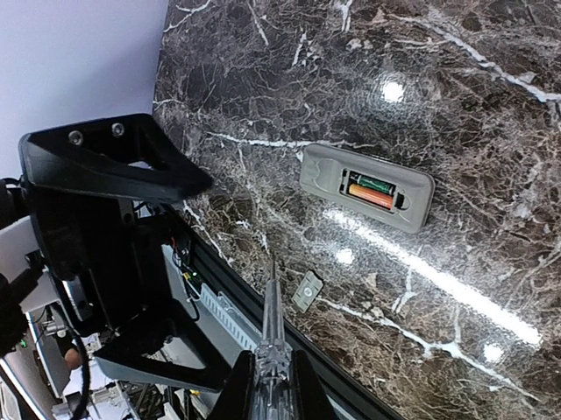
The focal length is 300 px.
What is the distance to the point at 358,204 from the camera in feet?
0.823

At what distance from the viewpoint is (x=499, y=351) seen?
18.1 cm

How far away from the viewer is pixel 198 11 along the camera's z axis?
43.1 centimetres

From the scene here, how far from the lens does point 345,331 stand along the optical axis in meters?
0.303

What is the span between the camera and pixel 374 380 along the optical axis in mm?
279

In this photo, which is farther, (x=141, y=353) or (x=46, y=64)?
(x=46, y=64)

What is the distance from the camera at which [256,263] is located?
1.324 feet

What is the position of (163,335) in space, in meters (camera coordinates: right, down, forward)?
(-0.065, 0.075, 0.161)

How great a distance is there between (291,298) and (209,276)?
20.1cm

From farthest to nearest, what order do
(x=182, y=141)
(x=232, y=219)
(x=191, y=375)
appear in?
1. (x=182, y=141)
2. (x=232, y=219)
3. (x=191, y=375)

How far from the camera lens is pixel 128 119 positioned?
0.410ft

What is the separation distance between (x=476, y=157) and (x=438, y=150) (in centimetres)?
3.2

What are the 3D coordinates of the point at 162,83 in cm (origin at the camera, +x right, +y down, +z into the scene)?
(-22.8, -26.5, 56.0)

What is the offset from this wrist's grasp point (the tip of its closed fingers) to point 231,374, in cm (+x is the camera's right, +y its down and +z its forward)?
(-1.2, -0.7, -1.9)

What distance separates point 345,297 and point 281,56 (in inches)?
10.82

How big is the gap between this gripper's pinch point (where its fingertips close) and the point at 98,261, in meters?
0.105

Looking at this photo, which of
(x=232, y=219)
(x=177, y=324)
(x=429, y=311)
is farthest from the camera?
(x=232, y=219)

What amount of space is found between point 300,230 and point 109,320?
0.228m

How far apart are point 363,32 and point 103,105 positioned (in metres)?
0.562

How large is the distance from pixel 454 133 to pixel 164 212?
1.765 ft

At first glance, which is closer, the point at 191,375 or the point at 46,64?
the point at 191,375

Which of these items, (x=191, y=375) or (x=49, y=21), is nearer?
(x=191, y=375)

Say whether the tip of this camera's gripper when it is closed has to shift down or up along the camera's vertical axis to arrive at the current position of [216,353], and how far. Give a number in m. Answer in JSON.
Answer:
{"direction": "down", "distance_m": 0.022}

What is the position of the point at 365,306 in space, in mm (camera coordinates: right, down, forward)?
(94, 96, 281)

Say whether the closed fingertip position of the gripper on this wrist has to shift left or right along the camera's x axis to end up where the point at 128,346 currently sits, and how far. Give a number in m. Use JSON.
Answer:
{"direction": "left", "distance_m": 0.080}

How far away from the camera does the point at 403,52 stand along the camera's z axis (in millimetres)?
212

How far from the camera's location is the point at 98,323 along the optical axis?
0.149 metres
